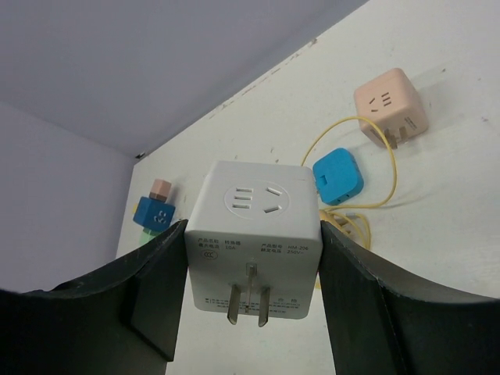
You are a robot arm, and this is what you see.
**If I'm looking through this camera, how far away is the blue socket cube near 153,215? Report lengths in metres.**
about 0.636 m

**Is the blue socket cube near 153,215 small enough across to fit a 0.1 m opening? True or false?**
true

